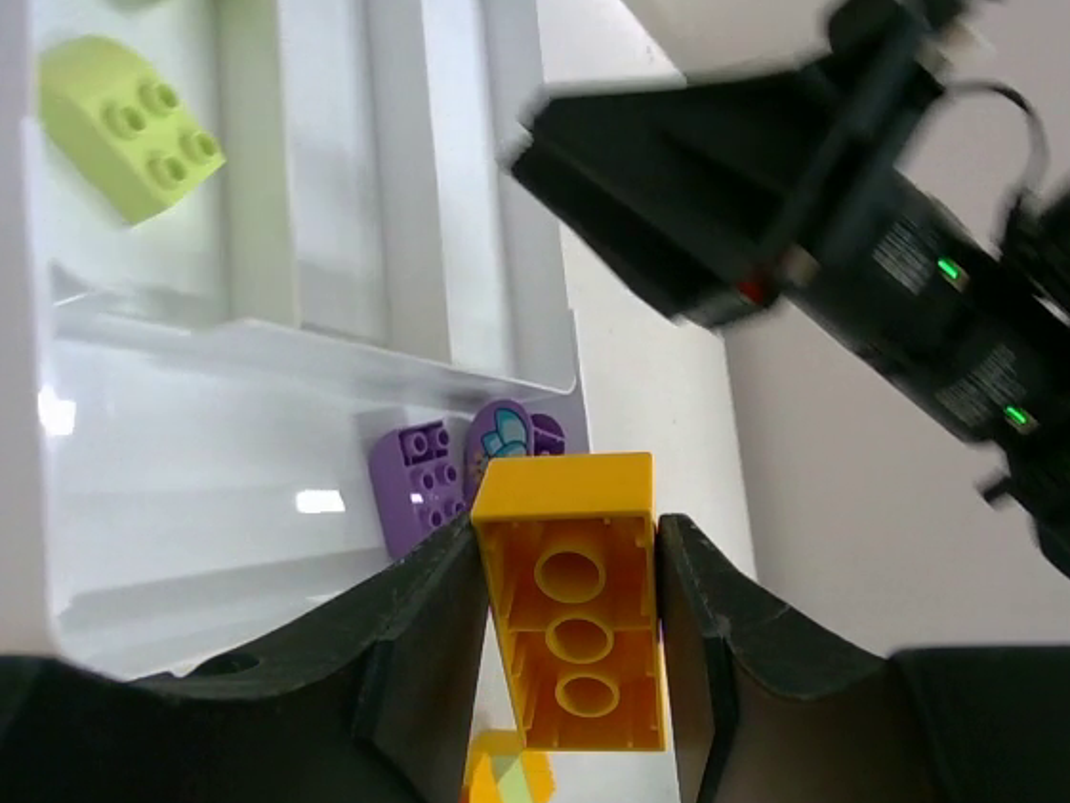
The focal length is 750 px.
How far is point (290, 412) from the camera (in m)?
0.279
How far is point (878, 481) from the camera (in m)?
0.777
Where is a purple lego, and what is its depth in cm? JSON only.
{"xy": [412, 472], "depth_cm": 30.6}
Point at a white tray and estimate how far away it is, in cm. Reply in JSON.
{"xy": [210, 359], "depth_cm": 25.0}
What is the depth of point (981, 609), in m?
0.736
